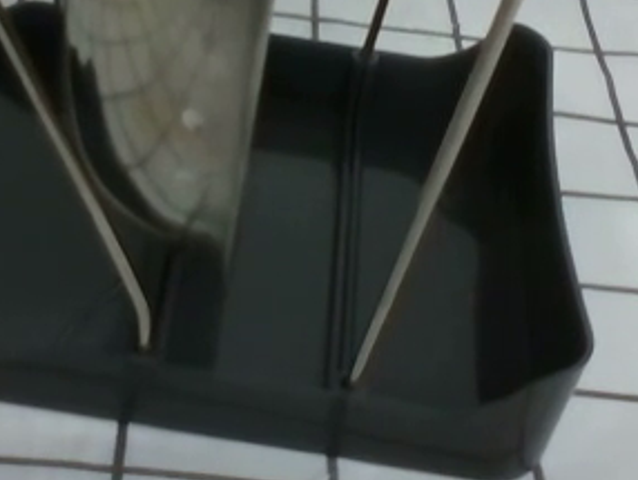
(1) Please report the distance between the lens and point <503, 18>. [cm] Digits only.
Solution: 24.8
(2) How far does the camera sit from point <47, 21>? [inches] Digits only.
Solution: 15.4
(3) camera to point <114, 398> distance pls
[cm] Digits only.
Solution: 30.9
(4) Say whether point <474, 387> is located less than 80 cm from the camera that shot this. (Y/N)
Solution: Y.
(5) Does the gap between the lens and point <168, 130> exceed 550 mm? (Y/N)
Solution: N.
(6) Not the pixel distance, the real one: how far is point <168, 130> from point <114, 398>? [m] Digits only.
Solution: 0.087
